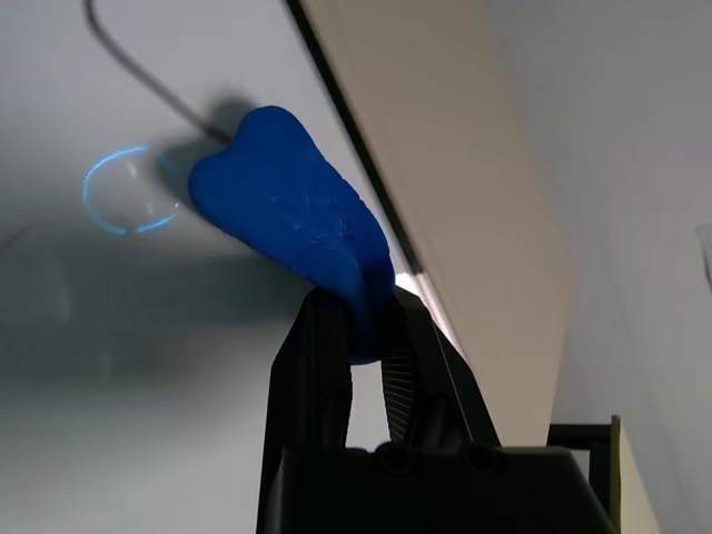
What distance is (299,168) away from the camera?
0.393ft

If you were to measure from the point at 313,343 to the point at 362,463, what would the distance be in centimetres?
3.7

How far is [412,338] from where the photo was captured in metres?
0.10

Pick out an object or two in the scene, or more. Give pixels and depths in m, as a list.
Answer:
- eraser (292,223): 0.117 m

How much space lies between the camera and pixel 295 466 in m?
0.06

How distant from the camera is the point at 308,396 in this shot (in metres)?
0.08

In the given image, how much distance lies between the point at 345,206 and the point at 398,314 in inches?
1.34

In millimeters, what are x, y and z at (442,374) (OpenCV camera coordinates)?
(20, 23, 93)

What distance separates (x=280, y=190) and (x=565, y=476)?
90mm

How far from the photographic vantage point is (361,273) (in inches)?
4.76

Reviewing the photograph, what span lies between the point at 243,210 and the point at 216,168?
0.043 feet

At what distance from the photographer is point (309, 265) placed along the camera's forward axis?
11.8cm

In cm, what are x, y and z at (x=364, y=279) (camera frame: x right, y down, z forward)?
(0.4, 0.4, 12.1)

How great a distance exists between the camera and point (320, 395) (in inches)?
3.25

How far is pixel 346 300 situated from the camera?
4.57 inches
